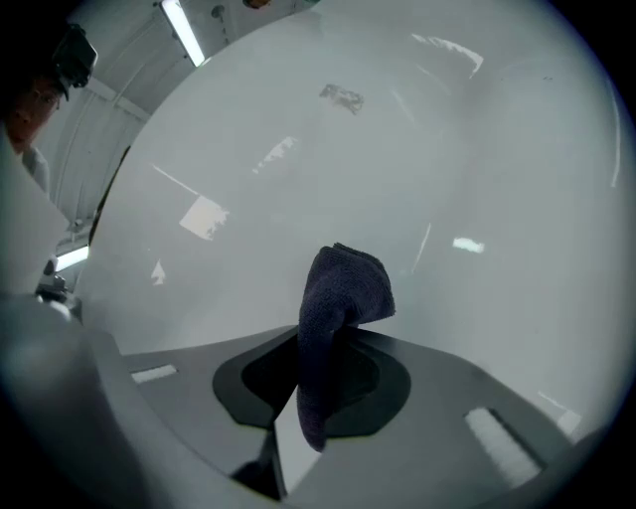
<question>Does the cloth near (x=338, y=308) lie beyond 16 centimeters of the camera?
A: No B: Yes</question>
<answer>A</answer>
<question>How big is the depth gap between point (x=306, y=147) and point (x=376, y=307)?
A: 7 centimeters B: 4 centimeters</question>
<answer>A</answer>
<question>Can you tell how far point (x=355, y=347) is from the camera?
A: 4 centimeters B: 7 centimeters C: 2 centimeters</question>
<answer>B</answer>
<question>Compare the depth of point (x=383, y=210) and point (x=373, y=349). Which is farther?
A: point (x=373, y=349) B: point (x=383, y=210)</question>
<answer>B</answer>
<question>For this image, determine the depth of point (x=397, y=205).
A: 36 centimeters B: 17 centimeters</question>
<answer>B</answer>
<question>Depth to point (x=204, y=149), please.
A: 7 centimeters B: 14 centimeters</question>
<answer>B</answer>
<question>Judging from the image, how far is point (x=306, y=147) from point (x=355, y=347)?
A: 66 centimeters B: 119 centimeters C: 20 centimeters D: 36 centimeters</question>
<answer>C</answer>
